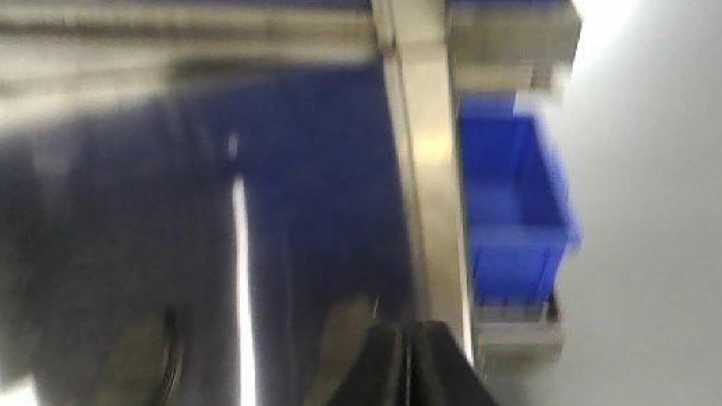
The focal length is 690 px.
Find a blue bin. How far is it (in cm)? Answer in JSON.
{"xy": [528, 256], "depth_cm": 104.4}
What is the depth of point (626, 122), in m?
1.812
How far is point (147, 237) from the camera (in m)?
0.462
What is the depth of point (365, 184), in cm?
48.0
